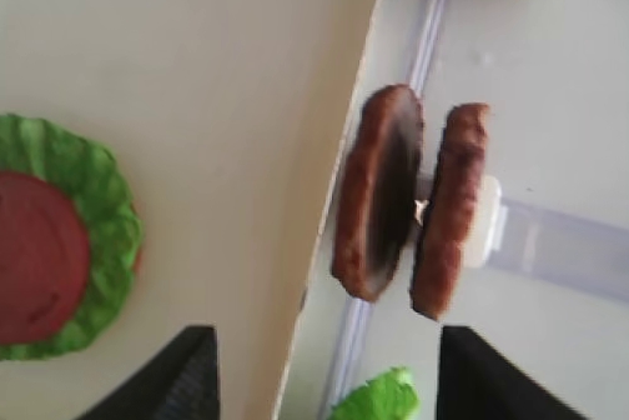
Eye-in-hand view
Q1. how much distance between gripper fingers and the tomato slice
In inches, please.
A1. 9.3 in

